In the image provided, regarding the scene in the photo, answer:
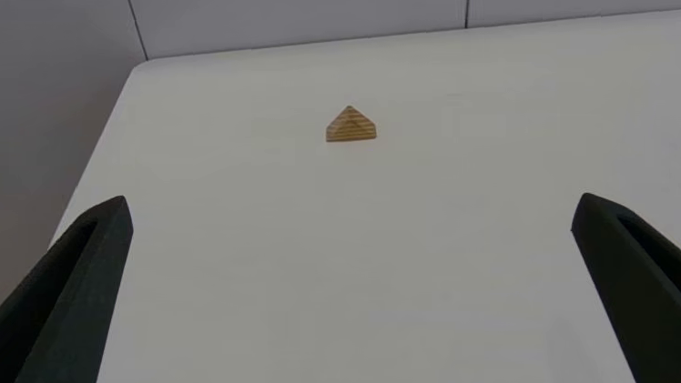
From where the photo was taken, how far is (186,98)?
2.136 feet

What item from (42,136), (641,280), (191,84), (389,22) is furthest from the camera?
(42,136)

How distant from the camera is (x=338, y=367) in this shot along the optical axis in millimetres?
369

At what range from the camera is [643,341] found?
0.096 meters

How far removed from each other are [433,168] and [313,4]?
0.976 ft

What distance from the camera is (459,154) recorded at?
542mm

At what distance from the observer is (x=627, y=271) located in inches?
3.99

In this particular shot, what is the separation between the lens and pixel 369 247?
0.452m

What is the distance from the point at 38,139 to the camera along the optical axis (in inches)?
31.90

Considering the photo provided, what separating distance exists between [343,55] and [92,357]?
0.644 m

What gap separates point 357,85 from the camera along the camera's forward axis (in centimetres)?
64.9

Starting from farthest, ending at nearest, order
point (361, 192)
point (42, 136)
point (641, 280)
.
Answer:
point (42, 136) → point (361, 192) → point (641, 280)

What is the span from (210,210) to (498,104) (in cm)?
30.5

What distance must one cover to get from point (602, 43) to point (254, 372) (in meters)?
0.552

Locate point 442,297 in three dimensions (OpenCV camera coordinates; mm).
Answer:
(71, 75, 410)

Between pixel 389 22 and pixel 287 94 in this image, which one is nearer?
pixel 287 94

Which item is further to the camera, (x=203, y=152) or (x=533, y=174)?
(x=203, y=152)

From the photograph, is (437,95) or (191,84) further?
(191,84)

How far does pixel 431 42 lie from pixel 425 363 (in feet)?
1.484

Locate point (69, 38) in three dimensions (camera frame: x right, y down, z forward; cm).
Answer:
(-33.4, -18.8, 72.5)

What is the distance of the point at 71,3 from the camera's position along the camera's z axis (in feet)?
2.292

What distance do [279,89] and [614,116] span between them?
0.338 metres

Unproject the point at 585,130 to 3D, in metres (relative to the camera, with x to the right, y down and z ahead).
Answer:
(0.227, -0.056, 0.559)
